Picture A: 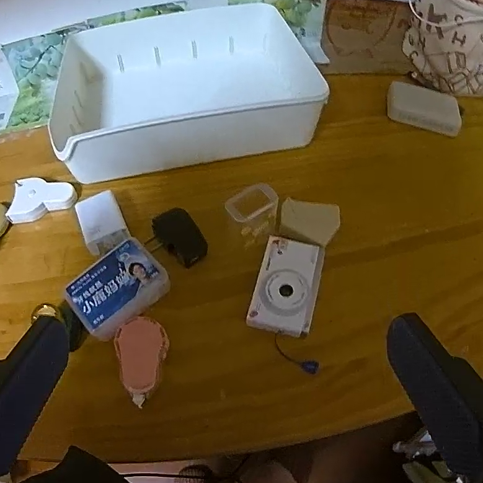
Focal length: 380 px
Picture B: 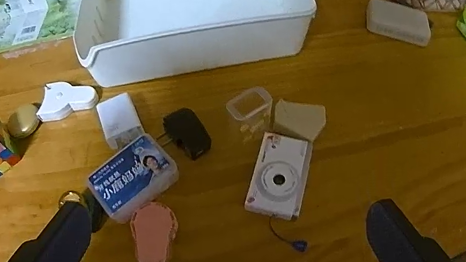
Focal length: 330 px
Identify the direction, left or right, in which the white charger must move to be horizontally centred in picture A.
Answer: right
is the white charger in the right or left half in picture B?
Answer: left
